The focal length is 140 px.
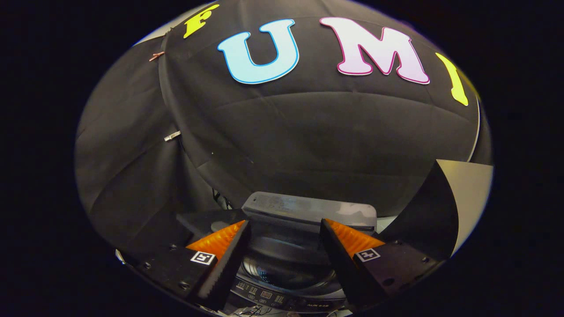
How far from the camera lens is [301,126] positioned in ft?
1.700

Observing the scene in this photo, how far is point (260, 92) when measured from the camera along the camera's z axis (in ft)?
1.537

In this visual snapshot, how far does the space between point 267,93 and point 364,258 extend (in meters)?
0.556

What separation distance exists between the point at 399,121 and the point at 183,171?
115.3cm

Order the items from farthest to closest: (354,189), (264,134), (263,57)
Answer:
(354,189)
(264,134)
(263,57)

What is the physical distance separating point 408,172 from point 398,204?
0.275m

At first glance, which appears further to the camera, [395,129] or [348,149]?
[348,149]

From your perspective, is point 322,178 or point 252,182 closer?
point 322,178

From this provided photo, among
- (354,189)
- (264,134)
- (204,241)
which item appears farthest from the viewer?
(354,189)

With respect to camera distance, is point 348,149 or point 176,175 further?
point 176,175

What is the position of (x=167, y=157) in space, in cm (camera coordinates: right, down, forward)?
(-70.5, -4.9, 64.1)

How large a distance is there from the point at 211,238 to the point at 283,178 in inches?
25.35

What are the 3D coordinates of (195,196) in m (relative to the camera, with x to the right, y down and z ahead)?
(-0.649, 0.264, 0.870)

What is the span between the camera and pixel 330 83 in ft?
1.249

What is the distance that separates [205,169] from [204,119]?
0.385 m

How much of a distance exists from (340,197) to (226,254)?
2.392 feet

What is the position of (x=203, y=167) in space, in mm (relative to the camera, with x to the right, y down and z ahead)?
(-539, 19, 833)

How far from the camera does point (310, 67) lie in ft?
1.182

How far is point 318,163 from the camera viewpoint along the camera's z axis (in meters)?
0.607

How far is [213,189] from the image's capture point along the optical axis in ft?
3.254

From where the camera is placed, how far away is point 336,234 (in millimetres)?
109

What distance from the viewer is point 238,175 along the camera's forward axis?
2.747ft

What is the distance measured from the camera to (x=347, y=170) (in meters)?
0.585
